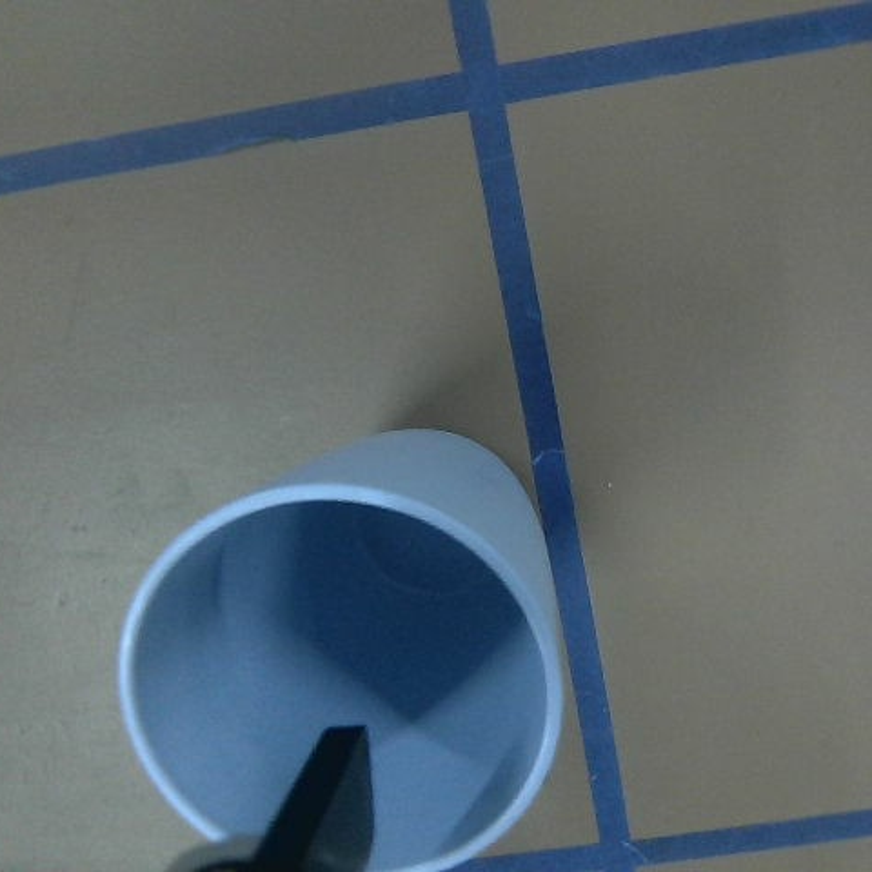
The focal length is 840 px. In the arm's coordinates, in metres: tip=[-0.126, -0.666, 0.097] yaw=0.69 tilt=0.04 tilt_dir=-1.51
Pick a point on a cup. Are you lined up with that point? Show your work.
Cup: pixel (371, 591)
Spot straight below the gripper: (607, 582)
Offset right in the image ≈ -0.068 m
Offset up in the image ≈ 0.002 m
Image right, in the arm's axes = (cos(yaw), sin(yaw)) = (cos(0.69), sin(0.69)) = (0.771, 0.637)
Image up, in the arm's axes = (-sin(yaw), cos(yaw)) = (-0.637, 0.771)
Move = offset right × image right + offset up × image up = -0.068 × (0.771, 0.637) + 0.002 × (-0.637, 0.771) = (-0.054, -0.042) m
Target = tip + move = (-0.126, -0.666) + (-0.054, -0.042) = (-0.180, -0.708) m
Distance to move = √((-0.054)² + (-0.042)²) = 0.068 m
Lined up (within 0.02 m)? 0.068 ≥ 0.02, so no
